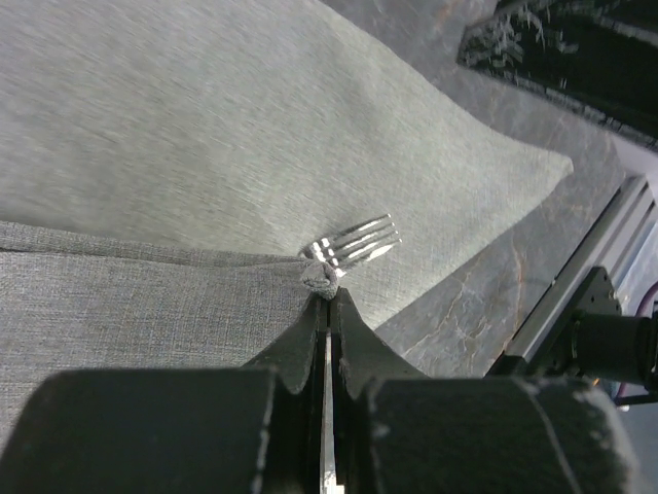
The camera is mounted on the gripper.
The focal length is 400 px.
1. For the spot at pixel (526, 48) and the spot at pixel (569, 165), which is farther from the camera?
The spot at pixel (569, 165).
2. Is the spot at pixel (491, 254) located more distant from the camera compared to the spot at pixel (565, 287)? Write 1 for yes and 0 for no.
0
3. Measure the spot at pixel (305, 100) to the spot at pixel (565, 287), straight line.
Approx. 32.5 cm.
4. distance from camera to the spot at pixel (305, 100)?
Approx. 26.1 cm.
